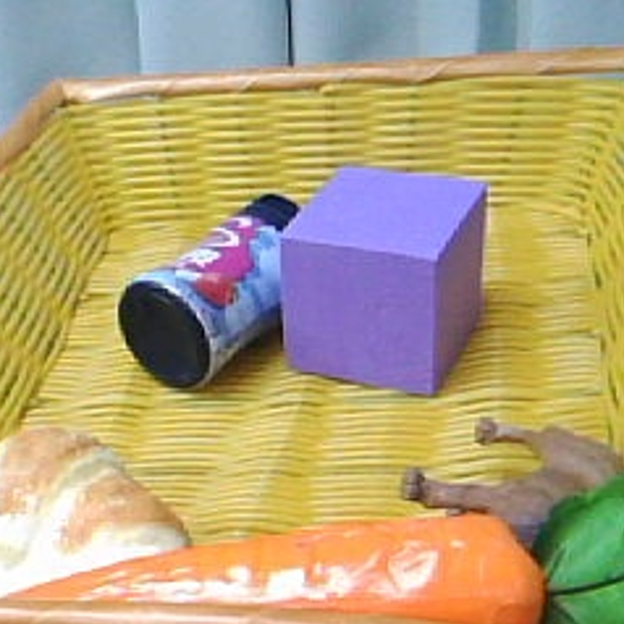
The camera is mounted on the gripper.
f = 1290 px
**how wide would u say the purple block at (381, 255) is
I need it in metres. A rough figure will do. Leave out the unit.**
0.08

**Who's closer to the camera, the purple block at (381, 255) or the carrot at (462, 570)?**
carrot

